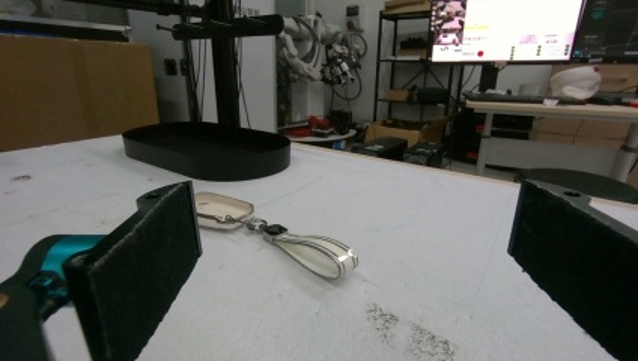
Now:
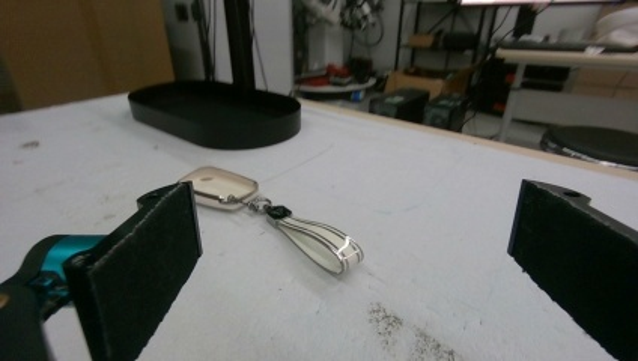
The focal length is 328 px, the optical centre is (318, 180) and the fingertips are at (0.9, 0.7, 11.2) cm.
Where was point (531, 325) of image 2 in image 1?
[517, 318]
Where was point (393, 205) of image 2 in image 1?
[382, 224]
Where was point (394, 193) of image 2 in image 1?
[382, 214]
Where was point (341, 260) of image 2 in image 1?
[338, 264]
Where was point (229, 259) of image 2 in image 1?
[228, 271]
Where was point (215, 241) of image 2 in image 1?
[214, 256]
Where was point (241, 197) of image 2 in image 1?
[238, 218]
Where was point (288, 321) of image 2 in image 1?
[289, 321]
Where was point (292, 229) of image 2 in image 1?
[290, 242]
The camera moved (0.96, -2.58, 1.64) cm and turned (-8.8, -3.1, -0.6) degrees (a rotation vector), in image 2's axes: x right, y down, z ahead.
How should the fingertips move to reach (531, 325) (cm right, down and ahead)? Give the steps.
Same point in image 1: (517, 318)
Lens distortion: small
Corrected for the turn = (517, 318) rotated by (8.8, 3.1, 0.6) degrees = (530, 268)
Disparity in y = 268 − 325 = -57 px
Pixels from centre = 268 − 180 = 88 px
Depth = (focal length × move down − pixels from centre × move ahead) / disparity = (328 × (-2.58) − 88 × 1.64) / (-57) = (-846.24 − 144.32) / (-57) = -990.56 / (-57) = 17.4 cm
Right of the camera = (x − centre x) × depth / focal length = (531 − 318) × 17.4 / 328 = 11.3 cm
Down from the camera = (y − centre y) × depth / focal length = (325 − 180) × 17.4 / 328 = 7.7 cm
Offset = (right, down, depth) − fingertips = (11.3, 7.7, 17.4) − (0.9, 0.7, 11.2) = (10.4, 7.0, 6.2) cm
Would the fingertips close on that exact spot? no
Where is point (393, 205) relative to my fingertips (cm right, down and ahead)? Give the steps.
Same point in image 1: (382, 224)
Lens distortion: small
Corrected for the turn = (382, 224) rotated by (8.8, 3.1, 0.6) degrees = (400, 174)
Disparity in y = 174 − 205 = -31 px
Pixels from centre = 174 − 180 = -6 px
Depth = (focal length × move down − pixels from centre × move ahead) / disparity = (328 × (-2.58) − (-6) × 1.64) / (-31) = (-846.24 − (-9.84)) / (-31) = -836.4 / (-31) = 27.0 cm
Right of the camera = (x − centre x) × depth / focal length = (393 − 318) × 27.0 / 328 = 6.2 cm
Down from the camera = (y − centre y) × depth / focal length = (205 − 180) × 27.0 / 328 = 2.1 cm
Offset = (right, down, depth) − fingertips = (6.2, 2.1, 27.0) − (0.9, 0.7, 11.2) = (5.3, 1.4, 15.8) cm
Would the fingertips close on that exact spot? no
